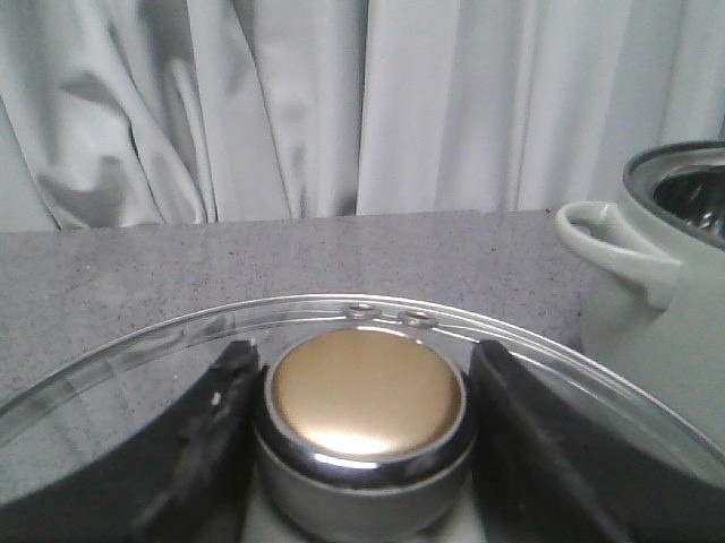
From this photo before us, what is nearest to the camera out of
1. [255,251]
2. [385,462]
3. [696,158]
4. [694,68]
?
[385,462]

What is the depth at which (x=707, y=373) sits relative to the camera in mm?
240

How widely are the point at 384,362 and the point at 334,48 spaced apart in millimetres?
479

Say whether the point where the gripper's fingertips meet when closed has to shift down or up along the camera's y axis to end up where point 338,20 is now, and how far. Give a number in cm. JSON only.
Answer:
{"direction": "up", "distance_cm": 24.6}

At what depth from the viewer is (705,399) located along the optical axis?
24.2 cm

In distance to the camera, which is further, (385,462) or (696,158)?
(696,158)

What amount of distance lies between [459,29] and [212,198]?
305mm

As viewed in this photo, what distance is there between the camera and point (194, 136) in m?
0.58

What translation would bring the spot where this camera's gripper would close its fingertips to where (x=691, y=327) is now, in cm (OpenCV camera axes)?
(14.2, 0.1, 12.7)

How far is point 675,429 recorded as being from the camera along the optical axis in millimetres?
190

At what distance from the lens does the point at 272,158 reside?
0.59 metres

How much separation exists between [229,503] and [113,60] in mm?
546

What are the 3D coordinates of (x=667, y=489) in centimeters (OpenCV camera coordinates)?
(3.3, 2.6, 6.1)

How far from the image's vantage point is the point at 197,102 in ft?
1.87

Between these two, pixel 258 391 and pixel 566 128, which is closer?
pixel 258 391

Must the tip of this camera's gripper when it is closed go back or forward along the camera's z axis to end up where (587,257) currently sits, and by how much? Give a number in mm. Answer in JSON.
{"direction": "forward", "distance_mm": 146}

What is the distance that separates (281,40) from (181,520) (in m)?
0.53

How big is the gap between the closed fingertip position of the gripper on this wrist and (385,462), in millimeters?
31

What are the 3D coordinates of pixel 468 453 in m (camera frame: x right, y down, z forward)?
(0.017, 0.034, 0.093)

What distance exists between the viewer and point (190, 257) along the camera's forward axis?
535 mm

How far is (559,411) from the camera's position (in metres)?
0.08

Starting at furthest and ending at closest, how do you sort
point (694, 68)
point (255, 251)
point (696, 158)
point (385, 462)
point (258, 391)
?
1. point (694, 68)
2. point (255, 251)
3. point (696, 158)
4. point (258, 391)
5. point (385, 462)

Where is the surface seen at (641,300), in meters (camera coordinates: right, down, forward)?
(0.130, 0.024, 0.263)

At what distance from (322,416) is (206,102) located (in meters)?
0.50

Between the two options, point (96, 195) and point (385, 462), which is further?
point (96, 195)

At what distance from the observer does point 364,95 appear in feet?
1.87
